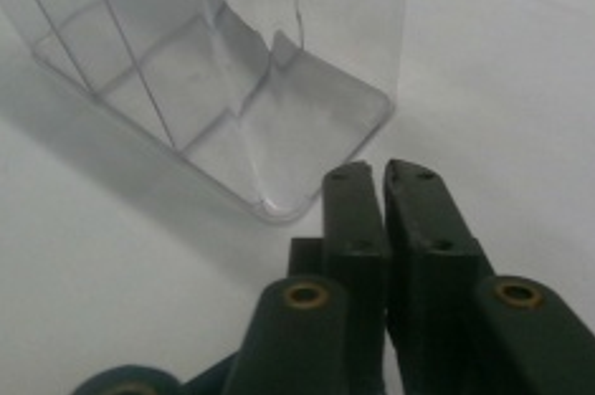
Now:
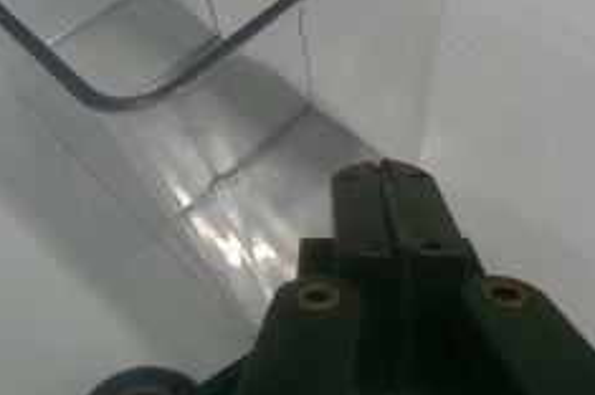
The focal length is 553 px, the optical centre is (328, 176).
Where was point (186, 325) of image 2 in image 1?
[92, 132]
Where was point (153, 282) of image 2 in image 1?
[69, 110]
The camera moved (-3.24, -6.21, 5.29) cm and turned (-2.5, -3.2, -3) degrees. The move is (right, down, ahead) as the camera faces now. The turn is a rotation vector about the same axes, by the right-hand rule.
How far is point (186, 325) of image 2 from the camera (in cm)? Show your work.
In image 1: (92, 132)
Lens distortion: small
With the camera's turn undone = (92, 132) rotated by (2.5, 3.2, 3) degrees = (130, 98)
Parallax in y = 98 − 325 = -227 px
Pixels from centre = 98 − 176 = -78 px
Depth = (focal length × move down − pixels from centre × move ahead) ÷ parallax = (553 × (-6.21) − (-78) × 5.29) ÷ (-227) = (-3434.13 − (-412.62)) ÷ (-227) = -3021.51 ÷ (-227) = 13.3 cm
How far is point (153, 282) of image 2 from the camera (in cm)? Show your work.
In image 1: (69, 110)
Lens distortion: small
With the camera's turn undone = (69, 110) rotated by (2.5, 3.2, 3) degrees = (108, 75)
Parallax in y = 75 − 282 = -207 px
Pixels from centre = 75 − 176 = -101 px
Depth = (focal length × move down − pixels from centre × move ahead) ÷ parallax = (553 × (-6.21) − (-101) × 5.29) ÷ (-207) = (-3434.13 − (-534.29)) ÷ (-207) = -2899.84 ÷ (-207) = 14.0 cm
